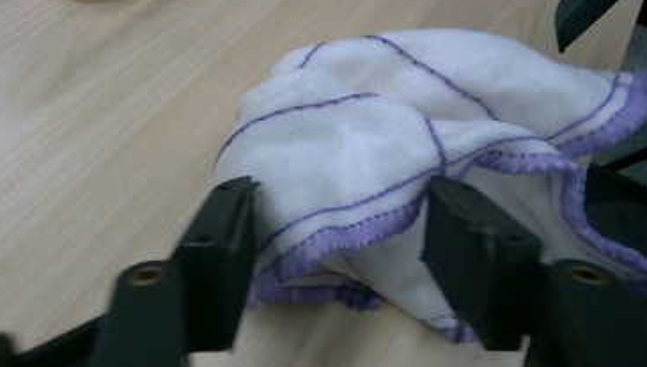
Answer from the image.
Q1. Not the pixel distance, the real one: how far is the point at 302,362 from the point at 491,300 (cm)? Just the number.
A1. 8.6

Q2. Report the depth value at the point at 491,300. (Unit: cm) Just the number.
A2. 7.1

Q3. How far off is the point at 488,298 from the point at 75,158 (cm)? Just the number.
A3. 17.9

